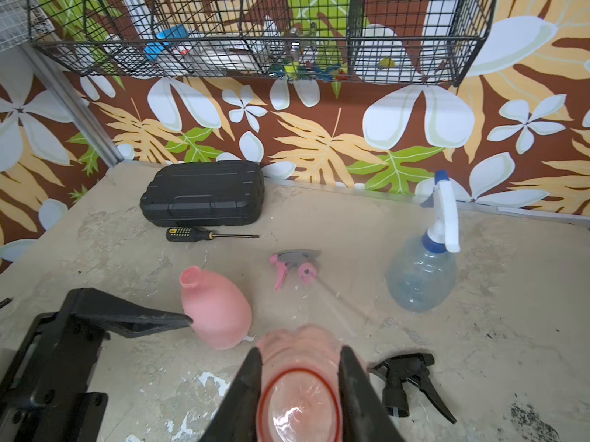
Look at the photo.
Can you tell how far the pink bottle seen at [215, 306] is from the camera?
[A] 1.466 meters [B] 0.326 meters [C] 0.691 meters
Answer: B
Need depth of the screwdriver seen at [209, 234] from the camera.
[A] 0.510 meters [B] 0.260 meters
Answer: A
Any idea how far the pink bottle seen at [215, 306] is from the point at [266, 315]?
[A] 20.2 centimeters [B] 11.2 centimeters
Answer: B
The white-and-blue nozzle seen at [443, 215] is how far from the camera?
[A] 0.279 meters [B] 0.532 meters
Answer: A
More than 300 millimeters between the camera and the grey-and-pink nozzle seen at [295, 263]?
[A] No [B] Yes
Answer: B
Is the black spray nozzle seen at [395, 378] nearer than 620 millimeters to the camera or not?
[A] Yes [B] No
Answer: A
